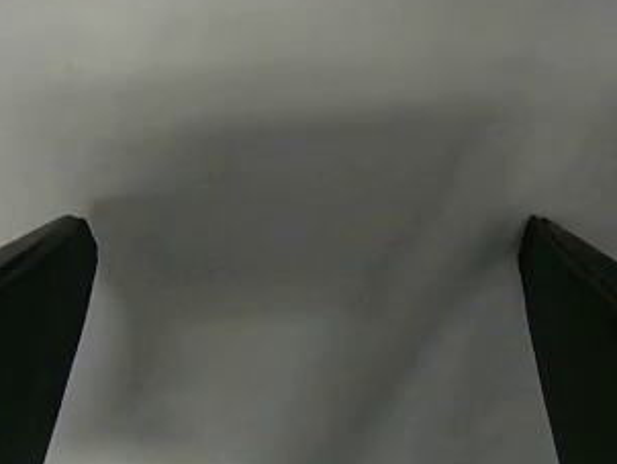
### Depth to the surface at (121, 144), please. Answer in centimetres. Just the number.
15.0

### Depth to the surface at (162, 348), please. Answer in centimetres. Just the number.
16.7

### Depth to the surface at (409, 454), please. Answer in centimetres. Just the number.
17.1

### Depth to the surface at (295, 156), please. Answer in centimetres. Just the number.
14.7

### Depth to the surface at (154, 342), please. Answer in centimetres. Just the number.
16.7

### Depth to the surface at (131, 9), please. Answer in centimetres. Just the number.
13.9

